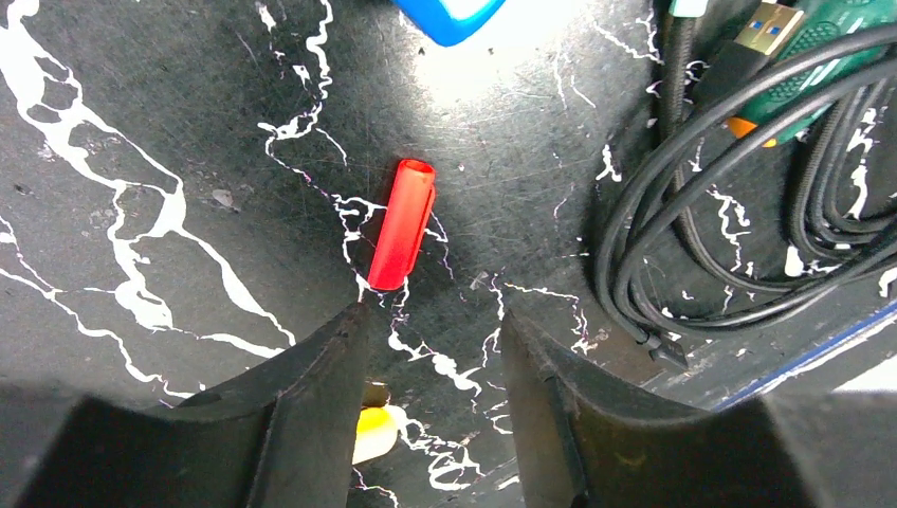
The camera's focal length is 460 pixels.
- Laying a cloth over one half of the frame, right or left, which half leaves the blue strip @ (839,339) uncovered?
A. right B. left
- B
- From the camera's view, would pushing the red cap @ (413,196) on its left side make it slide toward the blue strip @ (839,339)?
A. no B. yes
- B
